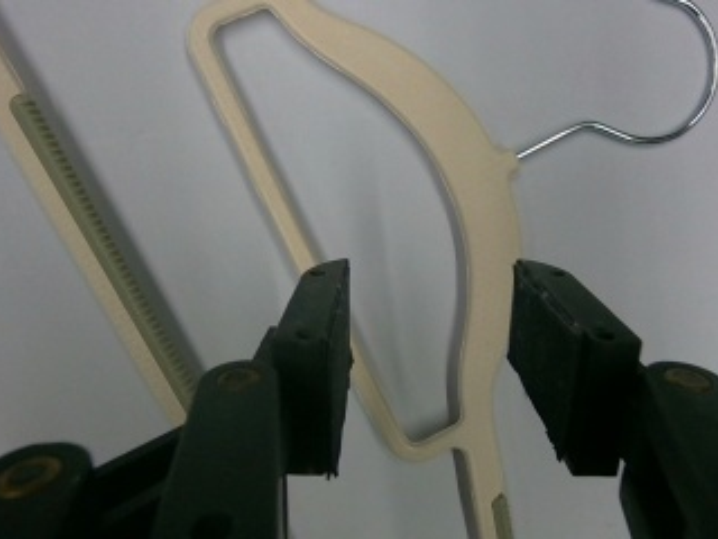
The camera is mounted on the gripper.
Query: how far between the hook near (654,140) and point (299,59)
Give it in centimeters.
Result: 11.6
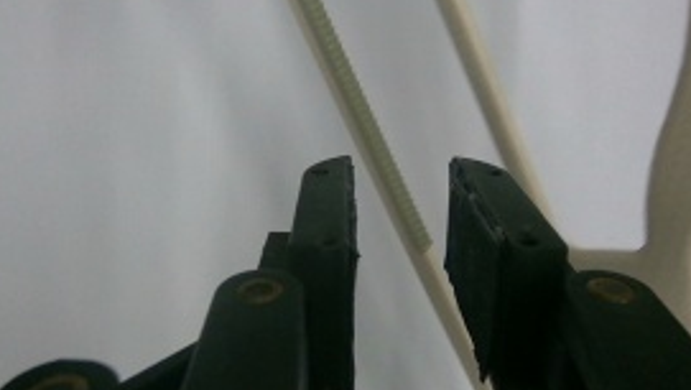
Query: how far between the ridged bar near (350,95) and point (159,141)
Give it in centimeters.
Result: 7.0
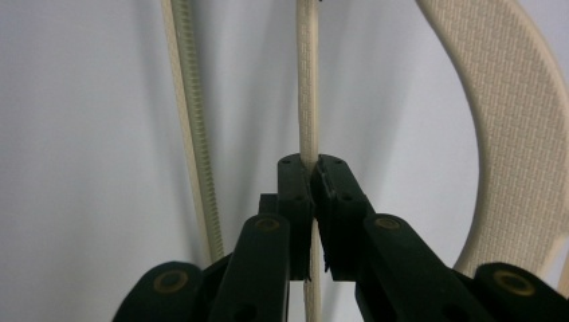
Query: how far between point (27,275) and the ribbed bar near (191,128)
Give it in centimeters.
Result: 10.3
